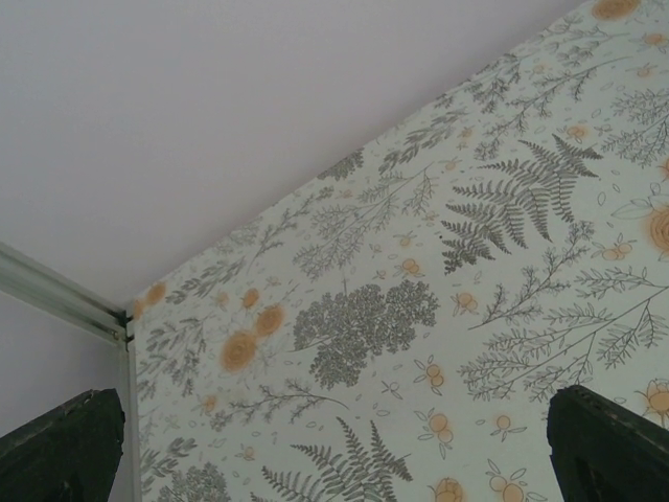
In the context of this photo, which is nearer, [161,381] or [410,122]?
[161,381]

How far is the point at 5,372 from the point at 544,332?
1.487 ft

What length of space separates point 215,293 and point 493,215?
11.29 inches

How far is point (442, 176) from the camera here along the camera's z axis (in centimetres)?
42.7

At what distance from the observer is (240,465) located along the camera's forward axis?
36.0cm

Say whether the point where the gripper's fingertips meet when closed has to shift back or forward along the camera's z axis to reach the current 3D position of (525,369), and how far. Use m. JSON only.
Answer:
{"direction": "forward", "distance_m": 0.212}

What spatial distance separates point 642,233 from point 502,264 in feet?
0.313

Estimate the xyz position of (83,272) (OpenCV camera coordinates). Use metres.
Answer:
(-0.285, 0.024, 0.504)

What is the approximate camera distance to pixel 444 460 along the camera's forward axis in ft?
0.979

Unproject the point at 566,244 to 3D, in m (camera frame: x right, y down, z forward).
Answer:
(0.173, -0.005, 0.340)

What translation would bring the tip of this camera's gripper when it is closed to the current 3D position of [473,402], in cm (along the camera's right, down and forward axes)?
(9.5, 6.9, 21.5)

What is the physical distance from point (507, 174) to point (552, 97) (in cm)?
9.3

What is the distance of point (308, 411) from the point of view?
0.360 metres

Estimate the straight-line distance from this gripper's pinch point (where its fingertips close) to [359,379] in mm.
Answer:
270

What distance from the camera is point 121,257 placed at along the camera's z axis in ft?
1.664

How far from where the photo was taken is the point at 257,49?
401 millimetres

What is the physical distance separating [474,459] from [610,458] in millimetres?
243

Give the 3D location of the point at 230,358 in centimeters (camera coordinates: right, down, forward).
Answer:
(-9.8, 10.1, 42.4)

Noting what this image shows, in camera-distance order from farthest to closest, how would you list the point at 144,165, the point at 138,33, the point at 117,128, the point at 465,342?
the point at 144,165 > the point at 117,128 > the point at 138,33 > the point at 465,342

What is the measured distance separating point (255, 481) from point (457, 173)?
31.4 cm

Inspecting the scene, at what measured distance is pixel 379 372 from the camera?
1.153ft

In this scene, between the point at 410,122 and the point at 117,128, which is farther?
the point at 410,122

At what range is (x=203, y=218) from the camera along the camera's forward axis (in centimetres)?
50.9

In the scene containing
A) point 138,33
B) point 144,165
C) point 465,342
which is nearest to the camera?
point 465,342

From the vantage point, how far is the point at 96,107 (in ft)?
1.276

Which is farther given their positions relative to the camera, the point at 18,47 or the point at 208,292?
the point at 208,292

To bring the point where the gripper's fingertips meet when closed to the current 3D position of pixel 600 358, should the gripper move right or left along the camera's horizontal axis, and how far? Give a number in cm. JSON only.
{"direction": "right", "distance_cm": 17.0}
